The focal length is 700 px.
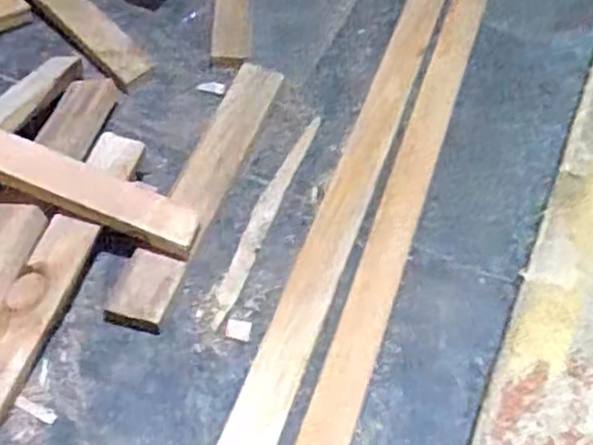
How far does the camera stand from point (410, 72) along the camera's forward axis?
0.664 m

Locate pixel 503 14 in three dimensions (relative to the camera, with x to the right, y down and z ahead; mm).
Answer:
(214, -215, 737)

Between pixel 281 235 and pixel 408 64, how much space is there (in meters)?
0.218

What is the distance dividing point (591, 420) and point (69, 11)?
0.604 metres

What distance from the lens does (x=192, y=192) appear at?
0.560 metres

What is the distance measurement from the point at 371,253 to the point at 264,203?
101mm

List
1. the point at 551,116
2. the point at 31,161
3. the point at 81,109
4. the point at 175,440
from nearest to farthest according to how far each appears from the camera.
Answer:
the point at 175,440 → the point at 31,161 → the point at 81,109 → the point at 551,116

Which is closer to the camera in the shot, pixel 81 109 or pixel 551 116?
pixel 81 109

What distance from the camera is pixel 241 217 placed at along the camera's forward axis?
0.582 m

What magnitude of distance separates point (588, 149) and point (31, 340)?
0.482 meters

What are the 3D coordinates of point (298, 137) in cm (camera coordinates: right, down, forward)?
(0.2, -7.7, 63.7)

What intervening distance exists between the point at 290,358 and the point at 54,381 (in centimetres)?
17.0

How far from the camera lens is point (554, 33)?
0.743 metres

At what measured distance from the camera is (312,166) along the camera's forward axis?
616 millimetres

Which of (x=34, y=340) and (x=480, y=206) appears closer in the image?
(x=34, y=340)

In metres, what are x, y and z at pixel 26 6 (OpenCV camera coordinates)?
(-0.272, -0.218, 0.696)

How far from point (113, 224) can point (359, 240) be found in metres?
0.192

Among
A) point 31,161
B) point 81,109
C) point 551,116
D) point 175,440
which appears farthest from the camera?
point 551,116

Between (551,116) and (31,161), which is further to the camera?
(551,116)

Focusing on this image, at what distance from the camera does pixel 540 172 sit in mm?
638

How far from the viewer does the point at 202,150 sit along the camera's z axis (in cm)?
59.1

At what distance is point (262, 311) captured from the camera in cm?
53.8

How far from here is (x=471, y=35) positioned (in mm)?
709
